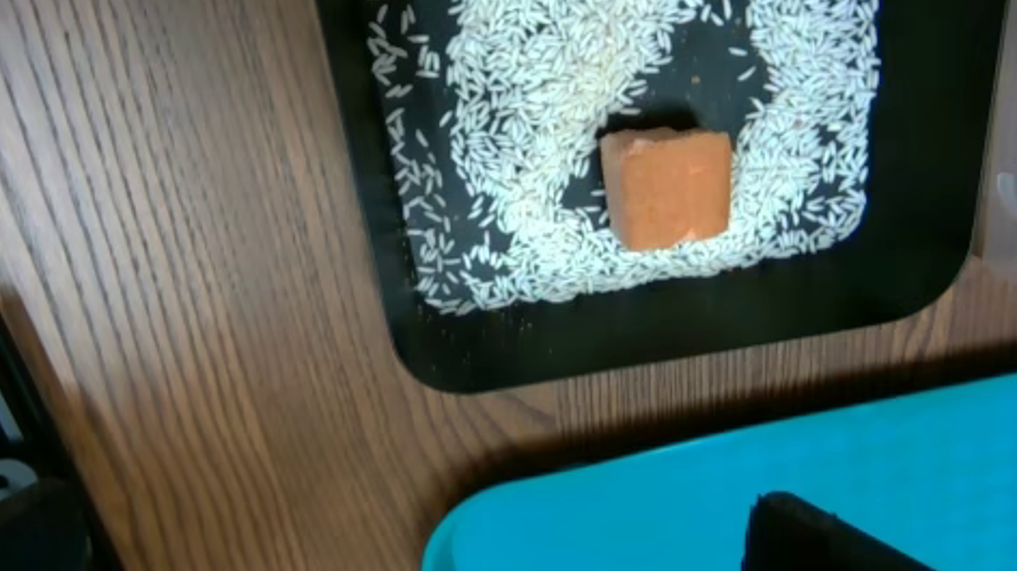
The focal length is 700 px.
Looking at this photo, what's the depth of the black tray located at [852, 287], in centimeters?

About 26.2 cm

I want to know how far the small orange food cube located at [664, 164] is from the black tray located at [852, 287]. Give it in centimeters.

About 10.3 cm

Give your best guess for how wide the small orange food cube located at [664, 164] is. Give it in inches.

About 1.5 in

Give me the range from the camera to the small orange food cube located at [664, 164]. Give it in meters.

About 0.221 m

